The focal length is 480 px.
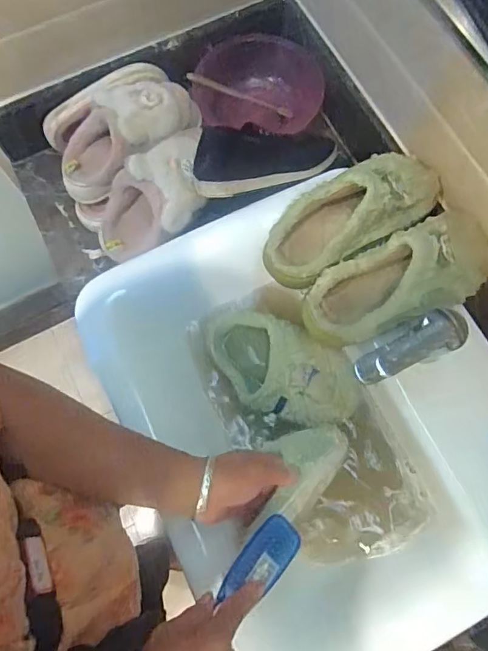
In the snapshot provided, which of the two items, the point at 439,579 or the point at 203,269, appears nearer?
the point at 439,579

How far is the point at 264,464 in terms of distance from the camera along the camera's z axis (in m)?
0.47

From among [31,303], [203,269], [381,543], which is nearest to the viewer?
[381,543]

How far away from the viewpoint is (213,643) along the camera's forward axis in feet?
1.12

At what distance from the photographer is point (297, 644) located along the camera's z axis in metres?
0.52

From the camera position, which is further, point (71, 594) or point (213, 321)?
point (213, 321)

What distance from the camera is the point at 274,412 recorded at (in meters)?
0.61

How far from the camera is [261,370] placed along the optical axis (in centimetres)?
62.5

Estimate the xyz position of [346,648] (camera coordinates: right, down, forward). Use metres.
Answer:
(0.109, 0.342, 0.507)

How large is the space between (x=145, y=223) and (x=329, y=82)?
0.36 m

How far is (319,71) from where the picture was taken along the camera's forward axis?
73.3 centimetres

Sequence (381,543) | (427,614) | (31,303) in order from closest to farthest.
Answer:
(427,614) < (381,543) < (31,303)

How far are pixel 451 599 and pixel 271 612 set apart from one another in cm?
19.5

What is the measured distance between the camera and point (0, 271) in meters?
0.87

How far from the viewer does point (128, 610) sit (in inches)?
15.73

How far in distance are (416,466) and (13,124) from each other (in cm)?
72.1

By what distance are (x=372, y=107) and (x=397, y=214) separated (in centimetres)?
19.8

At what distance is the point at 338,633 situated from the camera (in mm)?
519

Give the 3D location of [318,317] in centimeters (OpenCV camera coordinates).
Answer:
(8.5, -0.9, 55.1)

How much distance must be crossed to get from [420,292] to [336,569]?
334 millimetres

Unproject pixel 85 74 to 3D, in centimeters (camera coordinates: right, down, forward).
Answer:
(-22.4, -35.5, 67.9)

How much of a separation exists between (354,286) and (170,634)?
0.40 meters

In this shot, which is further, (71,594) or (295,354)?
(295,354)
